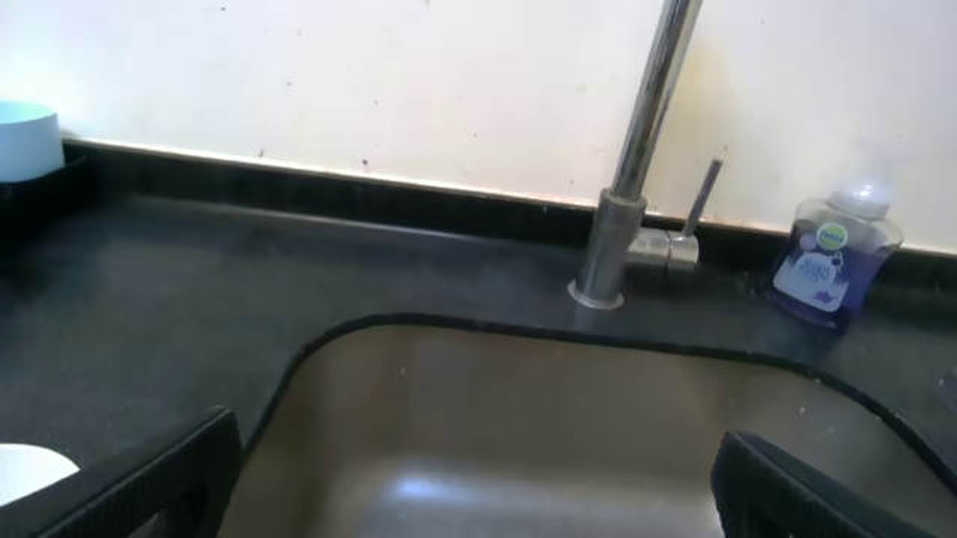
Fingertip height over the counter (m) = 0.15
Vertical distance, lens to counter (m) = 0.23
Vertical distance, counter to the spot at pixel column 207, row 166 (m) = 0.04
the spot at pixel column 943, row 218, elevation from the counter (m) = 0.07
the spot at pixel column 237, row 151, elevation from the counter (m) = 0.05
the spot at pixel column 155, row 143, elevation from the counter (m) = 0.05
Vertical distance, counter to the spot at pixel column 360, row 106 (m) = 0.11
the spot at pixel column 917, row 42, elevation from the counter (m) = 0.22
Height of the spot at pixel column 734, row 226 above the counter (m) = 0.04
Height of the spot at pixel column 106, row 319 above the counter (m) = 0.00
